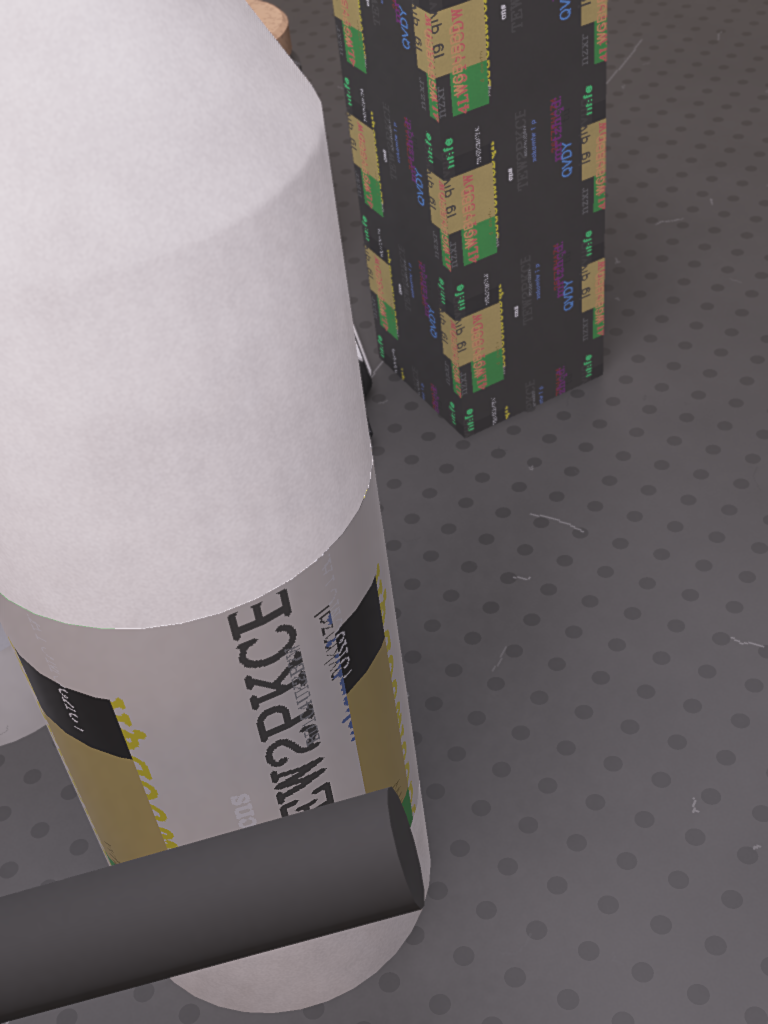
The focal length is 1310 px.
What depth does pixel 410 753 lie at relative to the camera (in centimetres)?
33.8

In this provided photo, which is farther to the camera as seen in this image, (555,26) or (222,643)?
(555,26)

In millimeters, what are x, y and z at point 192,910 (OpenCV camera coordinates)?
(-33, 68, 225)

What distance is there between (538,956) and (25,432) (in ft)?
0.72

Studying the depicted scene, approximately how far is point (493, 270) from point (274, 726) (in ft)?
0.82

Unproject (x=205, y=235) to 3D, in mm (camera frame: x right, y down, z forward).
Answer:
(-28, -43, 203)

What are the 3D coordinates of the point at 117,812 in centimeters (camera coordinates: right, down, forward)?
(-6.1, 6.9, 30.1)

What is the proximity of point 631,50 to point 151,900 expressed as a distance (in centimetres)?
66.4

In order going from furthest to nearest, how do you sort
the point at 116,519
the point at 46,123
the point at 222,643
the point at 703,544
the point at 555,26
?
the point at 703,544 → the point at 555,26 → the point at 222,643 → the point at 116,519 → the point at 46,123

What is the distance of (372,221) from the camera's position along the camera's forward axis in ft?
1.69

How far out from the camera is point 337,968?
0.35m

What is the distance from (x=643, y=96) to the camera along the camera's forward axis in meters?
0.72

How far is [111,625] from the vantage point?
25.0cm

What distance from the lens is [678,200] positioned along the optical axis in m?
0.64

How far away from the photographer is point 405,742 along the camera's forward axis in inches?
13.00

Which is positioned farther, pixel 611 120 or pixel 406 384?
pixel 611 120

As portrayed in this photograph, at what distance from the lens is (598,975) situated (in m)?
0.35

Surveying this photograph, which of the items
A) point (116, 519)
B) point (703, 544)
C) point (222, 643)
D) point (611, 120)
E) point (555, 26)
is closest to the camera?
point (116, 519)

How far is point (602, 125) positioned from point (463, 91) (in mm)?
65

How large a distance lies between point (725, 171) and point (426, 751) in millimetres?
379

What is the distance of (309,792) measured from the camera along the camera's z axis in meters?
0.30

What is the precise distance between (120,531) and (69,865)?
0.20 m
